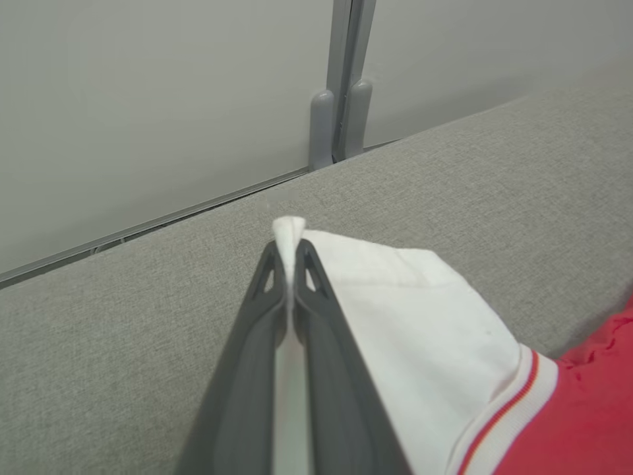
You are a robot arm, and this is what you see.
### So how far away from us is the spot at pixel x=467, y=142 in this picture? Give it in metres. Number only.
0.290

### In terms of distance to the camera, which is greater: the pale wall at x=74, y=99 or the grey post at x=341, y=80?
grey post

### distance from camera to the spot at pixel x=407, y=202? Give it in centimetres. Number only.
24.3

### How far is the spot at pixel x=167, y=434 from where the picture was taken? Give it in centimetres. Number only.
15.7

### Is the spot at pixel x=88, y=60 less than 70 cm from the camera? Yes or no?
Yes.

